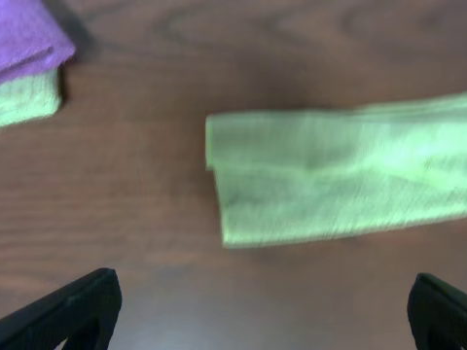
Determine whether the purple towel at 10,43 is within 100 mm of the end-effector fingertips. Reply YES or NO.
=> NO.
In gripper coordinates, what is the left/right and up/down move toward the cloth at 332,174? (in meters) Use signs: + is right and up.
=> [0.067, -0.060]
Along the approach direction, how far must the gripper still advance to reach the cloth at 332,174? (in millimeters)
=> 201
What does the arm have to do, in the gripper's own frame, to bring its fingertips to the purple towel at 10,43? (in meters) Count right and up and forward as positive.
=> [-0.193, 0.058, 0.189]
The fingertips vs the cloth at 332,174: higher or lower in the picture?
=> Lower.
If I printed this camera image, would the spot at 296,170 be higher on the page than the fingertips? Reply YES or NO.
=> YES.
